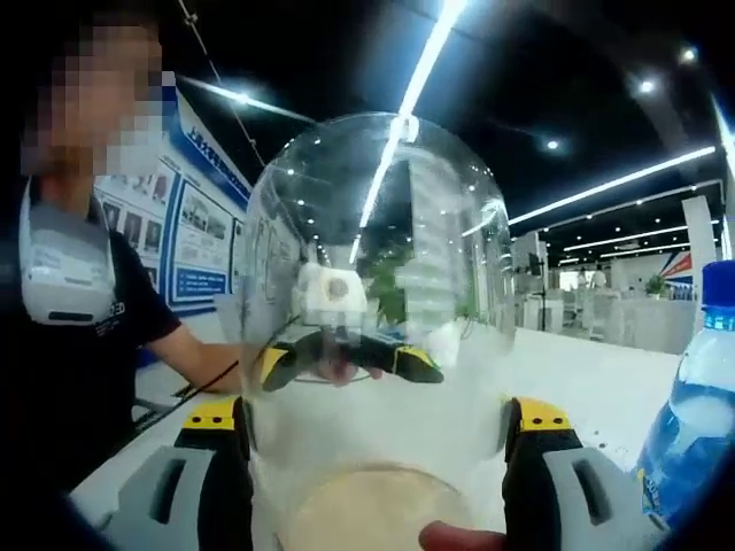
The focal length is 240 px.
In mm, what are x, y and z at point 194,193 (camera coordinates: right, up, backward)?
(-1725, 848, -1720)

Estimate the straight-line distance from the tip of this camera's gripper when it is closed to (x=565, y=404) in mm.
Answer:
401

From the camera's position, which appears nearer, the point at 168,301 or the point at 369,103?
the point at 168,301

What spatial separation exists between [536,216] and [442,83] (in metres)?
3.233

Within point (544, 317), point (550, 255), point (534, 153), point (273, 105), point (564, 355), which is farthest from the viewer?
point (550, 255)

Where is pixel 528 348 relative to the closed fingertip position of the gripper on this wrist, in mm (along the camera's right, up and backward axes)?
(530, -179, -598)

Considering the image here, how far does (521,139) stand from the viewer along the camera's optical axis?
2.222 meters

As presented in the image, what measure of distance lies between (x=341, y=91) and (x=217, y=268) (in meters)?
2.342

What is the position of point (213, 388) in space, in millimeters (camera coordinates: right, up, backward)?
(-296, -192, -338)

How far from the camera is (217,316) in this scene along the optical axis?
2325 millimetres

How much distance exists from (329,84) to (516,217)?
391.2 centimetres

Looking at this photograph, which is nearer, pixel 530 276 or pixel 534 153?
pixel 534 153

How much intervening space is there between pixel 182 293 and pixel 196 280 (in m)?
0.290

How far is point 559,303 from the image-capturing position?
10.895ft

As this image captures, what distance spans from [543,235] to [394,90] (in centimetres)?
426.4

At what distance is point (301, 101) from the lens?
199.4cm

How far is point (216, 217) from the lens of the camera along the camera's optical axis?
2244 mm

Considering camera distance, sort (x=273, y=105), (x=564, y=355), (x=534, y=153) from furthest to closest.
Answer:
1. (x=534, y=153)
2. (x=273, y=105)
3. (x=564, y=355)

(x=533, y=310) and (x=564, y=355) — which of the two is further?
(x=533, y=310)

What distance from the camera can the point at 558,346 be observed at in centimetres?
69.1

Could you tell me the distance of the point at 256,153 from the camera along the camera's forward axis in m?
2.767

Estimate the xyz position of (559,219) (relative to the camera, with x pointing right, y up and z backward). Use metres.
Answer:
(3.568, 1.229, -3.658)

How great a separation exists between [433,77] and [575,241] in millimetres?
4764

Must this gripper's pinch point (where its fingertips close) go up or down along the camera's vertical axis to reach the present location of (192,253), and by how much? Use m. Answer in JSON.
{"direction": "up", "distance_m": 0.336}

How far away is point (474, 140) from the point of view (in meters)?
2.498

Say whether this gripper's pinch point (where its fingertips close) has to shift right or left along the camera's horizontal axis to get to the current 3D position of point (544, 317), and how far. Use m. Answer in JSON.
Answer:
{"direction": "right", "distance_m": 2.740}

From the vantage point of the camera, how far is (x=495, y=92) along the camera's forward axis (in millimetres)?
1674
